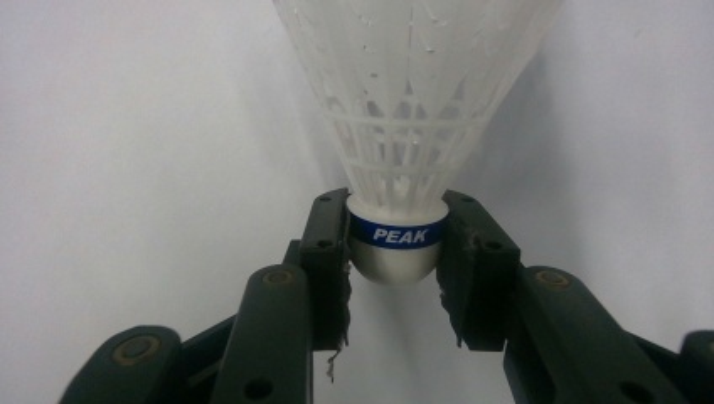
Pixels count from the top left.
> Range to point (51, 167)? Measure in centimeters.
12.3 cm
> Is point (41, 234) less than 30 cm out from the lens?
Yes
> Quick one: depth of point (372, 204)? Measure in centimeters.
7.4 cm
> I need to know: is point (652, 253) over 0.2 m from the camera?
No
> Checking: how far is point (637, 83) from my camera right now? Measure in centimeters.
12.5 cm
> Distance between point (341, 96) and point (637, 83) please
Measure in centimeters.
12.1 cm
